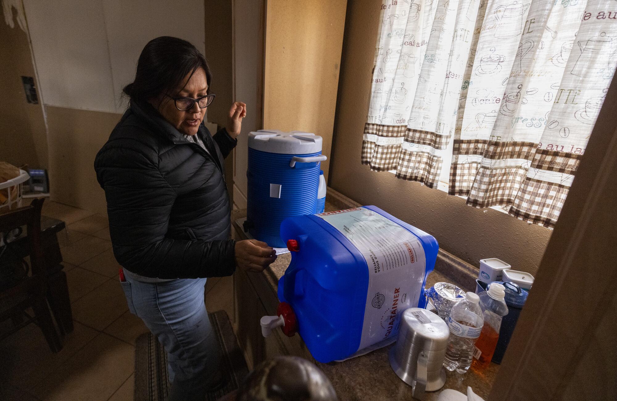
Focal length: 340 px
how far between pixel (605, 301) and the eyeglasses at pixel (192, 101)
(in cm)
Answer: I'd say 108.9 cm.
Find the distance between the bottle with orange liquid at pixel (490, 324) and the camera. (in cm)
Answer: Estimated at 89.2 cm.
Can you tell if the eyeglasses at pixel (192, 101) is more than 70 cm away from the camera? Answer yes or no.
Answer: Yes
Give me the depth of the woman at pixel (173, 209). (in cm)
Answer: 111.6 cm, roughly.
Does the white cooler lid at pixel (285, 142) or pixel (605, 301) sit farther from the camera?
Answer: The white cooler lid at pixel (285, 142) is farther.
